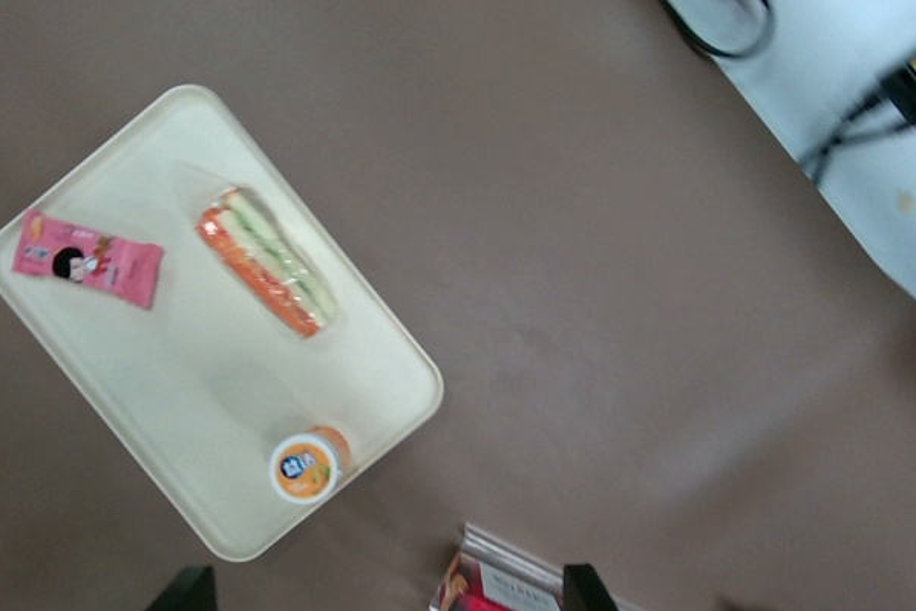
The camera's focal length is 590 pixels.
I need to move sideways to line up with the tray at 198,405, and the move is 211 mm to the left.
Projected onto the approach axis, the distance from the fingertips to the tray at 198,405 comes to 392 mm.
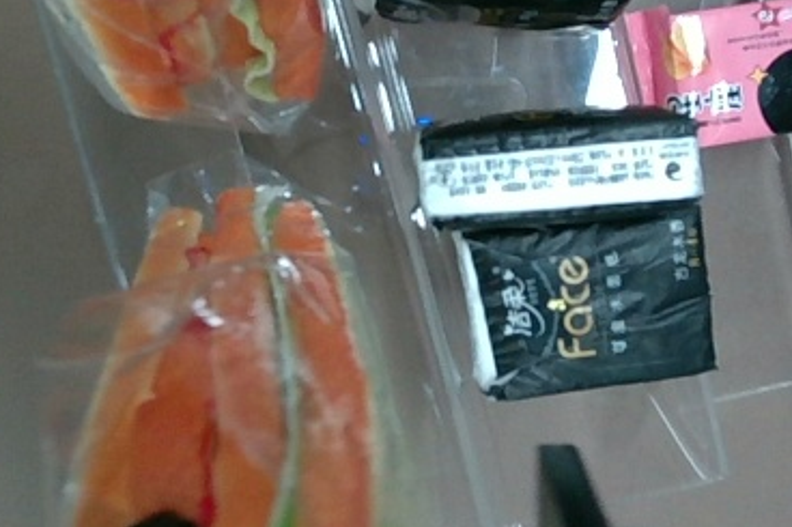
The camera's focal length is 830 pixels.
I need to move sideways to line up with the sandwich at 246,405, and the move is 20 mm to the left.
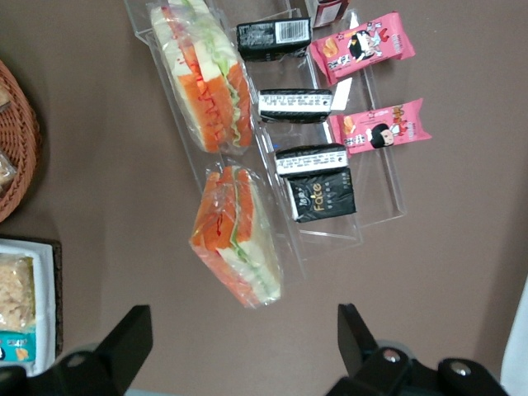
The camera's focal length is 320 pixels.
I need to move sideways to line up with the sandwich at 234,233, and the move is 15 mm to the left.
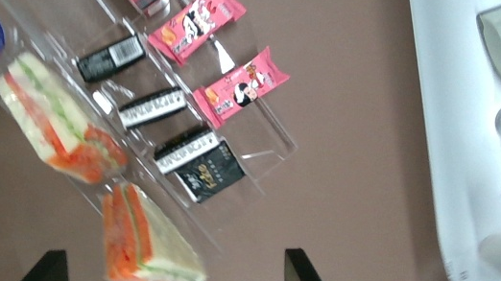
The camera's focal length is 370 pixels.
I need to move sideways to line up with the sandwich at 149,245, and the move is 36 mm to the left.
